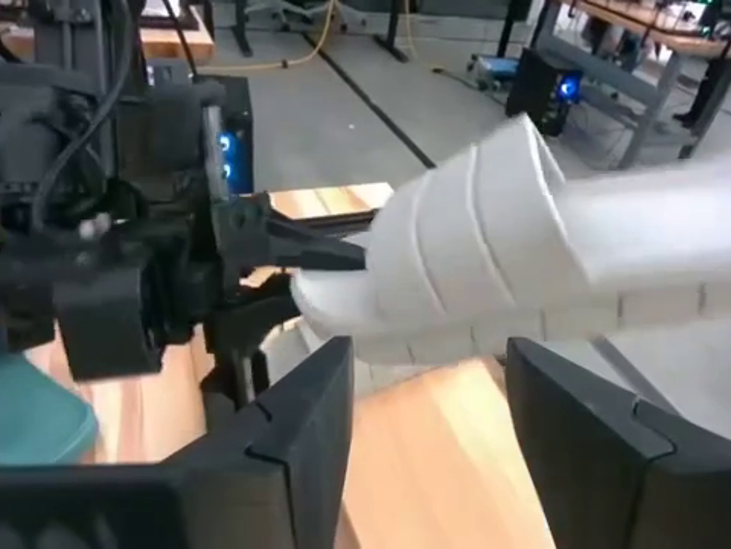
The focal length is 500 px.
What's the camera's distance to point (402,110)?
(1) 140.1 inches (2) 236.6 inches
(1) 140.1 inches
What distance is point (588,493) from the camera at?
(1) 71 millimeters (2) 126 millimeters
(1) 71 millimeters
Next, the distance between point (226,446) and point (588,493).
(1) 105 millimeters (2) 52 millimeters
(2) 52 millimeters
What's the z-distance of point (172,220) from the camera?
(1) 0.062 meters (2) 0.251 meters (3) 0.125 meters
(2) 0.251 meters
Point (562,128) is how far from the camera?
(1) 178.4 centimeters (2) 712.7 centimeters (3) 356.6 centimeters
(3) 356.6 centimeters
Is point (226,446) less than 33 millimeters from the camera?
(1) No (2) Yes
(1) No
